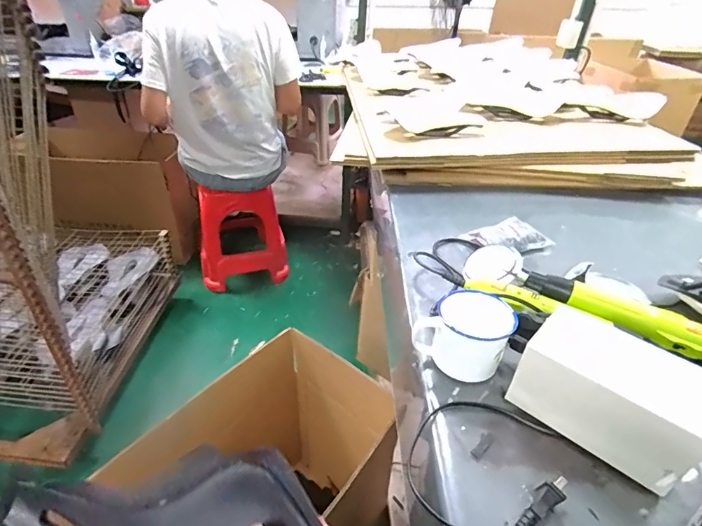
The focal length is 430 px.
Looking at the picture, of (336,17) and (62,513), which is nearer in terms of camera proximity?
(62,513)

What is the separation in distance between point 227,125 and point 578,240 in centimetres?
111.0

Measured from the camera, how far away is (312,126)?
2.80 meters

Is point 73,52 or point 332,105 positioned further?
point 332,105

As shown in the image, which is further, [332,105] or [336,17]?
[332,105]

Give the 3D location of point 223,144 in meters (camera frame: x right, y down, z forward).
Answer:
(-0.465, -0.429, 1.505)

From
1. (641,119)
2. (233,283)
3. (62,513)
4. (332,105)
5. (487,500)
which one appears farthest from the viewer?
(332,105)

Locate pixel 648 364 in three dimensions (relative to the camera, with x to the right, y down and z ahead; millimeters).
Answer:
(294, 102, 455)

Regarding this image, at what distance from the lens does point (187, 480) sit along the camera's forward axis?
20.6 centimetres

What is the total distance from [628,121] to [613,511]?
1.04m

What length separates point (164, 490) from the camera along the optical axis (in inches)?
8.21

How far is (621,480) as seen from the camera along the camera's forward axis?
452 millimetres

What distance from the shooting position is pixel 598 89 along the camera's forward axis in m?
1.23

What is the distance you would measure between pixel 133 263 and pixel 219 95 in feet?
2.27

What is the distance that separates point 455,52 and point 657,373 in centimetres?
144.4

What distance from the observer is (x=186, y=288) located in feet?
6.64

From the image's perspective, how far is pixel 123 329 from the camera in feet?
4.56

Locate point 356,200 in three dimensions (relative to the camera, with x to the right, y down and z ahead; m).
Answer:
(0.020, -0.327, 2.232)

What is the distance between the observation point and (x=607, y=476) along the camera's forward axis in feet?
1.49

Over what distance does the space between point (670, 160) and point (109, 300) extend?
1602 mm

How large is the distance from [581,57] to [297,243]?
4.846ft

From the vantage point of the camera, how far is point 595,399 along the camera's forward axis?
44.3 cm

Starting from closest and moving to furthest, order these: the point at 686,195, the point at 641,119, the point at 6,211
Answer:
the point at 6,211, the point at 686,195, the point at 641,119
